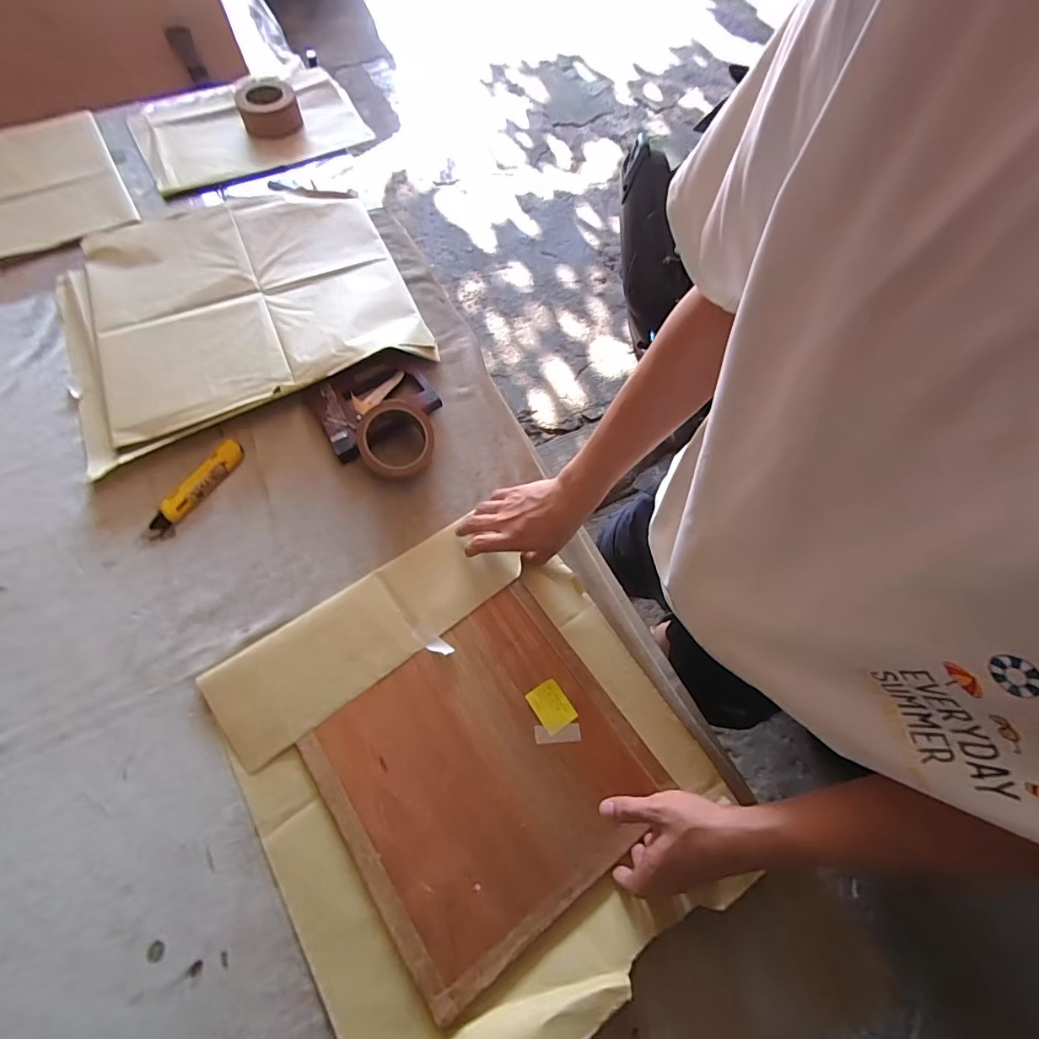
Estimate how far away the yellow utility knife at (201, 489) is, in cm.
62.9
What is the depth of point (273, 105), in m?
0.963
